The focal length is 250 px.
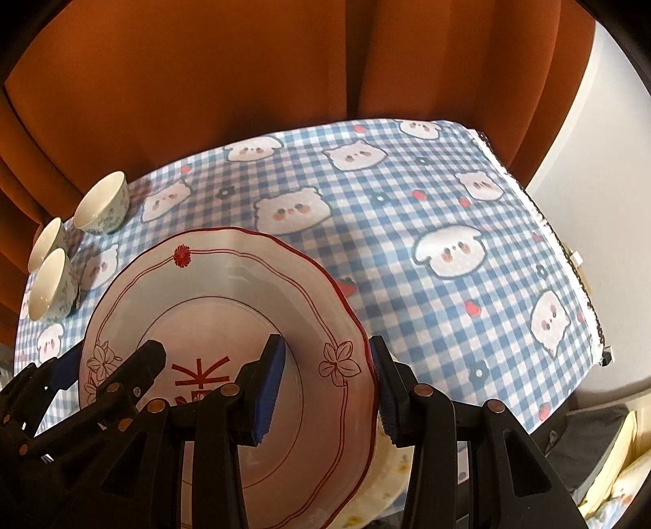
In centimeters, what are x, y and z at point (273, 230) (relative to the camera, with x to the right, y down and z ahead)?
(-6.4, -6.2, 31.3)

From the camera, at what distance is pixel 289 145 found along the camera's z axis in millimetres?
408

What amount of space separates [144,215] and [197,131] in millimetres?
183

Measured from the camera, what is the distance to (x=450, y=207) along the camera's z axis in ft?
1.097

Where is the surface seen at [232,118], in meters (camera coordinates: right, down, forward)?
(-0.168, -0.295, 0.370)

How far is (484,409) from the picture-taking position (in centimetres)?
6.2

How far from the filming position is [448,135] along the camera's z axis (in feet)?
1.402

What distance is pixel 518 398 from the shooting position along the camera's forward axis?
0.204 metres

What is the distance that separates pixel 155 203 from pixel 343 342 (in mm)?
419

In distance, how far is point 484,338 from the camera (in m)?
0.241

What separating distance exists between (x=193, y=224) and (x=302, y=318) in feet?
0.954

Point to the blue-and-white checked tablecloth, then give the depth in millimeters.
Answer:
[427, 204], 336 millimeters

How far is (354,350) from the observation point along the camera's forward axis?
99 millimetres

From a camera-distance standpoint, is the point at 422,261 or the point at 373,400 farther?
the point at 422,261

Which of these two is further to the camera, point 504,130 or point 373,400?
point 504,130

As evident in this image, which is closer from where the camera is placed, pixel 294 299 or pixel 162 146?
pixel 294 299

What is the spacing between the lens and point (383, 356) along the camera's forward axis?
95 millimetres
